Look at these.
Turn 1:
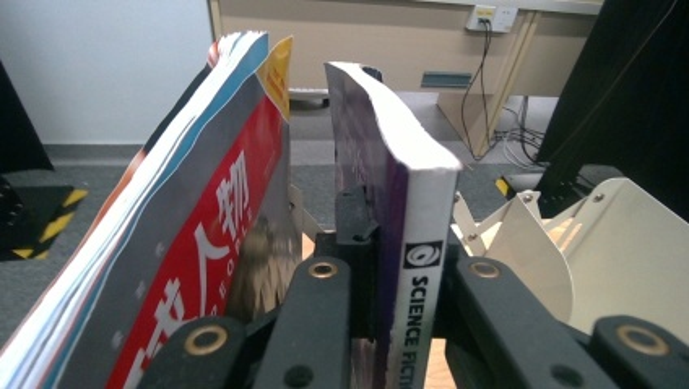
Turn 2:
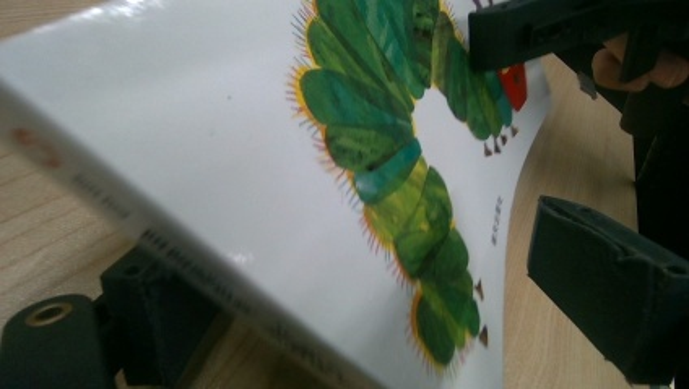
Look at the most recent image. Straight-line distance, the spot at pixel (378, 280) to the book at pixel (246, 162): 0.04 m.
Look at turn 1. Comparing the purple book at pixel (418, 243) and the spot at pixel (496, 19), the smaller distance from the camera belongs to the purple book at pixel (418, 243).
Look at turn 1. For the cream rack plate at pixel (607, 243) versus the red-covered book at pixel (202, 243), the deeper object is the cream rack plate.
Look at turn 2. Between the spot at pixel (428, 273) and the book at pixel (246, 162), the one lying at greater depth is the spot at pixel (428, 273).
